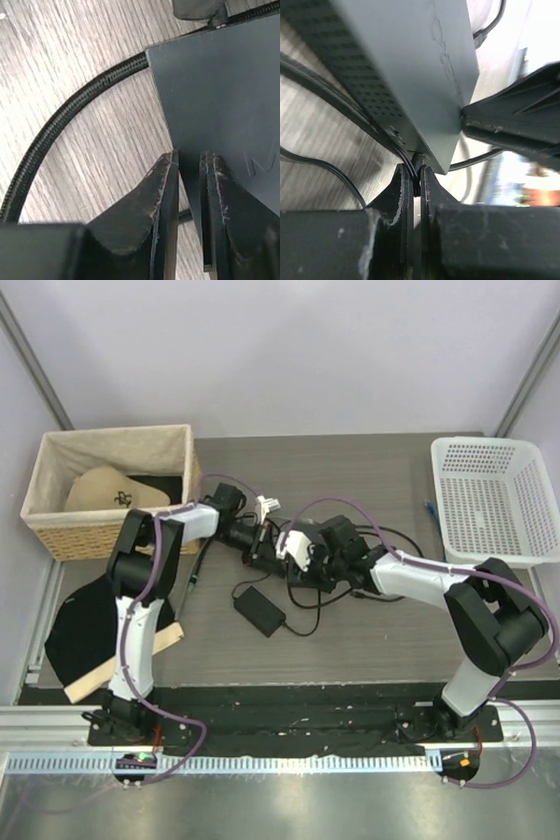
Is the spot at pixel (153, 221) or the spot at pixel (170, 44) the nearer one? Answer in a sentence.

The spot at pixel (153, 221) is in front.

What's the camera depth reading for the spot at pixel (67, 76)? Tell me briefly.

16.2 cm or so.

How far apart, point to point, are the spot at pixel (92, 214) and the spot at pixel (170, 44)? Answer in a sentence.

The distance is about 7.8 cm.

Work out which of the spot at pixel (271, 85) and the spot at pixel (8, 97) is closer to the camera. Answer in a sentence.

That would be the spot at pixel (271, 85).

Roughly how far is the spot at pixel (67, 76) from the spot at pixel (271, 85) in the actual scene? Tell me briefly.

Best guess: 7.6 cm.

